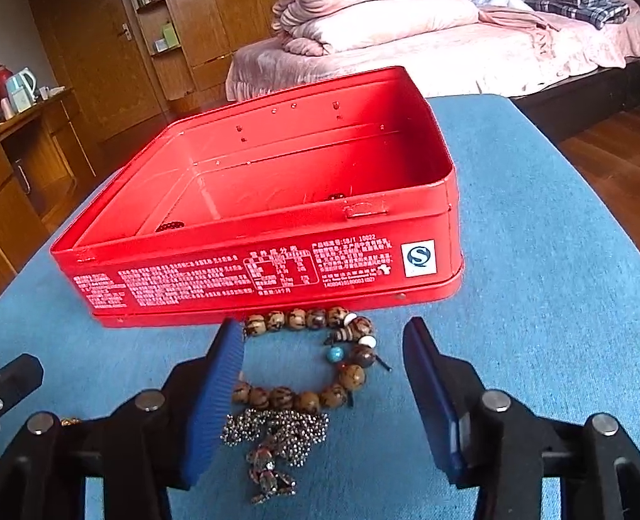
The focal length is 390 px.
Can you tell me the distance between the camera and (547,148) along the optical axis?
28.0cm

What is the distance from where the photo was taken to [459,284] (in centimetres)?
19.2

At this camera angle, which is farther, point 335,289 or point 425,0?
point 425,0

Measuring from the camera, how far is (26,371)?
0.473ft

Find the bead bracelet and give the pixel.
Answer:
[317,362]

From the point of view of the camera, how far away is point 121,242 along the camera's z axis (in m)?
0.186

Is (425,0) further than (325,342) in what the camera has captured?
Yes

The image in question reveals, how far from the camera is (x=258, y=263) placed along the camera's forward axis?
185 millimetres

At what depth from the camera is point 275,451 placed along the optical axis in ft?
0.476

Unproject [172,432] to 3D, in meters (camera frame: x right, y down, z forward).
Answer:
(-0.031, 0.037, 0.072)

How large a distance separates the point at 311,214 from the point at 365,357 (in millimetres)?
66

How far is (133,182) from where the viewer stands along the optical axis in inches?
11.77

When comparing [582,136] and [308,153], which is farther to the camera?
[582,136]

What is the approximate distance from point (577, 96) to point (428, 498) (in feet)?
5.039

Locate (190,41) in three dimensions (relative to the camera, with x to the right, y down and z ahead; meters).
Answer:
(-1.122, -1.855, 2.813)

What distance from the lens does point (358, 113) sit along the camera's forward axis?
0.352 metres

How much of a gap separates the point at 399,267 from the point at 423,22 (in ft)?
3.937

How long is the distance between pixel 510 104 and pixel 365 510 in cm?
42.4
